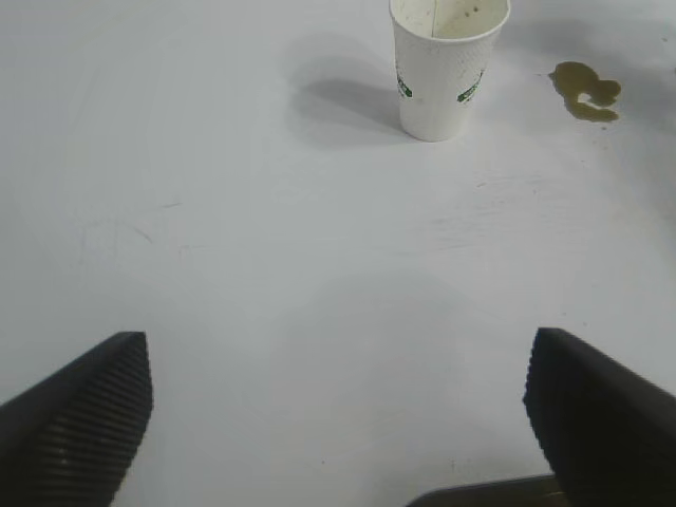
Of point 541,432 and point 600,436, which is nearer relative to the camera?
point 600,436

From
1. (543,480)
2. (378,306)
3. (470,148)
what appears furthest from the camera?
(470,148)

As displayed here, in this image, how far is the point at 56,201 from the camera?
45.8 cm

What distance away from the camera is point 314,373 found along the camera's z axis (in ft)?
1.238

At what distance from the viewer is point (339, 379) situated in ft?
1.230

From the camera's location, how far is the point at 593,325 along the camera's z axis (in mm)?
392

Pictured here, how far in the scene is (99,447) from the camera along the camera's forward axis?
9.9cm

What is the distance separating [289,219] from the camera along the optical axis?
0.444m

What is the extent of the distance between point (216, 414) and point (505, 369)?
199 millimetres

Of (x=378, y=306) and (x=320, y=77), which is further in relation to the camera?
(x=320, y=77)

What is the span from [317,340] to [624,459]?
1.019 ft

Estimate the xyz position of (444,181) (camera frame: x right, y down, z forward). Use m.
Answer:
(0.084, -0.049, 0.461)

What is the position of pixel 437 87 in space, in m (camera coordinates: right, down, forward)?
(0.071, -0.116, 0.416)

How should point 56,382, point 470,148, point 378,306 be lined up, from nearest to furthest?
point 56,382, point 378,306, point 470,148

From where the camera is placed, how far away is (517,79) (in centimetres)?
52.2

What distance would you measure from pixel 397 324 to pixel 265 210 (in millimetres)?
145

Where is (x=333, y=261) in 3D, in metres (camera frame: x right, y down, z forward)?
(-0.009, 0.017, 0.423)

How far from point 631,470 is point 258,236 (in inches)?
14.58

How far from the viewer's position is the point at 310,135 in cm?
49.1

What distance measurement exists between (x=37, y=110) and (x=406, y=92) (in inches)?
13.57

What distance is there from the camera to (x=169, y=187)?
0.464 m

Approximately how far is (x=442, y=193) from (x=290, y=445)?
23.0 centimetres
